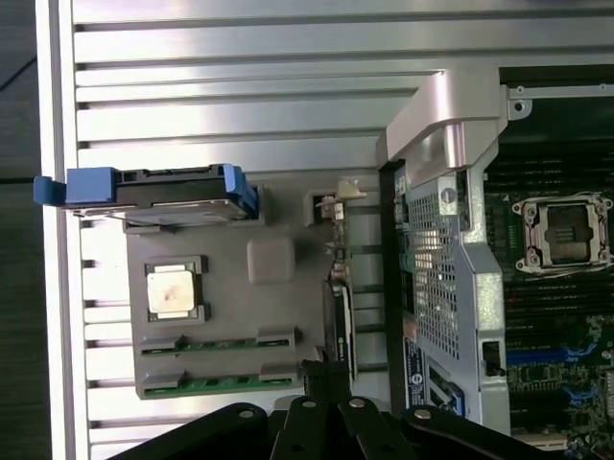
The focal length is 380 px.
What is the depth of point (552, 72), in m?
0.219
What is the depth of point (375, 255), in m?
0.383
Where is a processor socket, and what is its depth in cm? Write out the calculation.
Location: (566, 227)
Edge pixels: (524, 237), (607, 232)
Size in pixels = √((607 − 524)² + (237 − 232)²) = 83 px
True size ≈ 8.4 cm
Distance from the camera = focal length × true size ÷ size in pixels = 380 × 8.4 ÷ 83 = 38.5 cm
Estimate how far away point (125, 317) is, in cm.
37.4
